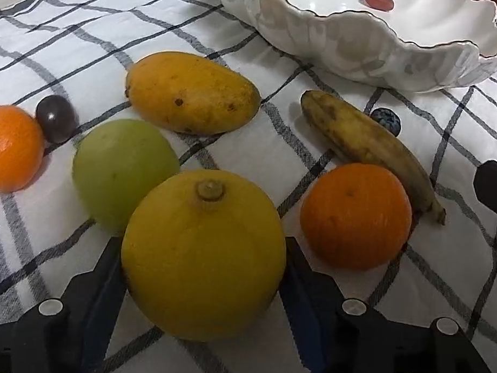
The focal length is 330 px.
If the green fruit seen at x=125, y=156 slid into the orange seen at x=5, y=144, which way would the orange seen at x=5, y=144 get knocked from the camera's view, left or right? left
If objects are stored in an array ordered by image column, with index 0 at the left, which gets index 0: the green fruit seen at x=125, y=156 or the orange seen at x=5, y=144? the orange
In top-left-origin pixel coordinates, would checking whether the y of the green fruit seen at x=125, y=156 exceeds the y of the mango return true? yes
